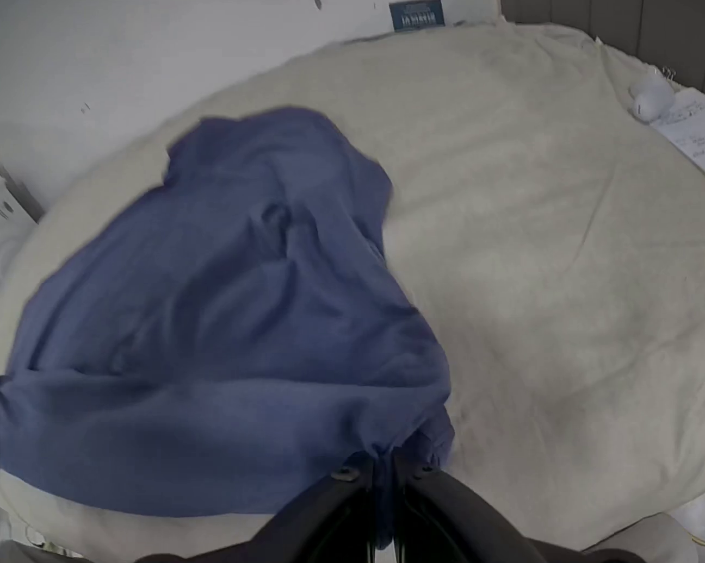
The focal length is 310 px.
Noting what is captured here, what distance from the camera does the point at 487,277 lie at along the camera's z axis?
16.7 cm

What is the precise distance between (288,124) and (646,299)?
1.228 ft

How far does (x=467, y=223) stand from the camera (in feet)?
0.643

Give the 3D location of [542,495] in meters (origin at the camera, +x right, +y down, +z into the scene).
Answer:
(0.082, 0.093, 0.095)

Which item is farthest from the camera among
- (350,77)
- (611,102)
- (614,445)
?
(350,77)

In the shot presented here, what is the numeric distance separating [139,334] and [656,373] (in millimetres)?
350

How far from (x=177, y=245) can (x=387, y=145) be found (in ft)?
0.725

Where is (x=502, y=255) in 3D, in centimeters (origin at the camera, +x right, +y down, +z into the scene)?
(9.1, -1.7, 17.3)

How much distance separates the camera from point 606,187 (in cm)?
18.5

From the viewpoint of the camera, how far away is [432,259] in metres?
0.185

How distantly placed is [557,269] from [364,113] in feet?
0.933

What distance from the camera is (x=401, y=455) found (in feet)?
0.301

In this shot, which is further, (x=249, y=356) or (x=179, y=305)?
(x=179, y=305)

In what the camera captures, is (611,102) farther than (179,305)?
Yes

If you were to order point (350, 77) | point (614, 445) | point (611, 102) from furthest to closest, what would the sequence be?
1. point (350, 77)
2. point (611, 102)
3. point (614, 445)

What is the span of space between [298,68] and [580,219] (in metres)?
0.735

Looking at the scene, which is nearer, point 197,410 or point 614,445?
point 614,445

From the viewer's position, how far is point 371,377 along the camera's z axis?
148 millimetres

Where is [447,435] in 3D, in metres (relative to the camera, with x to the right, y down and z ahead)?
(0.042, 0.069, 0.122)

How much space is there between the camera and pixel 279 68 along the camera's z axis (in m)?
0.753

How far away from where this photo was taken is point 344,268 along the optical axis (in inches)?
7.58

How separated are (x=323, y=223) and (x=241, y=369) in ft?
0.370

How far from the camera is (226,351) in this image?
184 millimetres
